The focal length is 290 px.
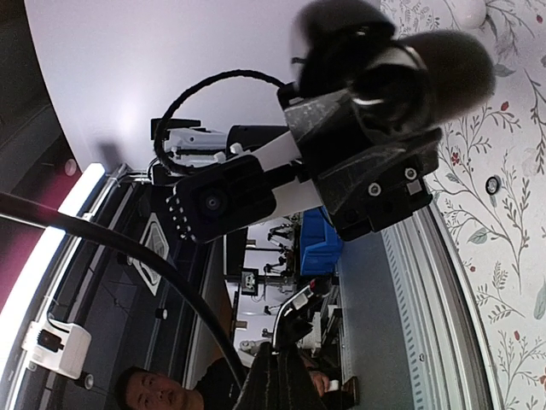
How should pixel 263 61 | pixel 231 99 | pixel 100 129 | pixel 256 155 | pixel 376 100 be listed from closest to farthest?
pixel 376 100, pixel 256 155, pixel 263 61, pixel 231 99, pixel 100 129

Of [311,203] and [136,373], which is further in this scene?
[136,373]

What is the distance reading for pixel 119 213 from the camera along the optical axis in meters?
3.399

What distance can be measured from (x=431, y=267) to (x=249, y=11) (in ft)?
2.049

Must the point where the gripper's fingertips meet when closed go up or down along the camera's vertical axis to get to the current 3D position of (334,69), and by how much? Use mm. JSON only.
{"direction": "up", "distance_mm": 81}

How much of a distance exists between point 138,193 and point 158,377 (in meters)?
3.399

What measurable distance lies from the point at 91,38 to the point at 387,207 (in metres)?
0.824

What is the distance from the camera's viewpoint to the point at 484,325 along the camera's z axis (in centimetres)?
20.3

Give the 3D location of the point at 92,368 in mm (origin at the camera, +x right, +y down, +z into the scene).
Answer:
(-2051, 1865, 2474)

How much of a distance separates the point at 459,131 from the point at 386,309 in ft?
1.078

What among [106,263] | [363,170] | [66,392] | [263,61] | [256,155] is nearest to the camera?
[363,170]

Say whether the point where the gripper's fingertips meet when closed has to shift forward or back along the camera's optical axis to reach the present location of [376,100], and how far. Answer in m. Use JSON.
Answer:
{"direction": "back", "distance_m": 0.039}

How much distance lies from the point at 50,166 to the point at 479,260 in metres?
3.159

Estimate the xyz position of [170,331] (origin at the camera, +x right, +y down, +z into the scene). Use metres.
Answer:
(-1.449, 1.791, 3.611)

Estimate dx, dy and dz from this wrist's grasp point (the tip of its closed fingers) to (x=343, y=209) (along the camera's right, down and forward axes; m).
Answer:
(0.035, -0.049, 0.057)

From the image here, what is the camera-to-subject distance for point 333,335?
87.9cm

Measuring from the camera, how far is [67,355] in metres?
0.414

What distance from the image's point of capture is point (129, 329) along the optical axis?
334.3cm

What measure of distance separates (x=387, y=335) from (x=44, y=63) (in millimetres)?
1108

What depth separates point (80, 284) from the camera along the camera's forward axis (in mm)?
2290

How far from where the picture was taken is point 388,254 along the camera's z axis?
0.468 m

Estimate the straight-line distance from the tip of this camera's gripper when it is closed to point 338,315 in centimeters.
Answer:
77.4

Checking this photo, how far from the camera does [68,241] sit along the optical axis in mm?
623

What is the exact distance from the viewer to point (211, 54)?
64.0cm

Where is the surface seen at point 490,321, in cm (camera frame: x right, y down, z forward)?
(19.3, 10.6, 19.5)

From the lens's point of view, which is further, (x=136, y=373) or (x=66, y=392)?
(x=66, y=392)

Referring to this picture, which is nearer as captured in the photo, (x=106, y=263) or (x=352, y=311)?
(x=352, y=311)
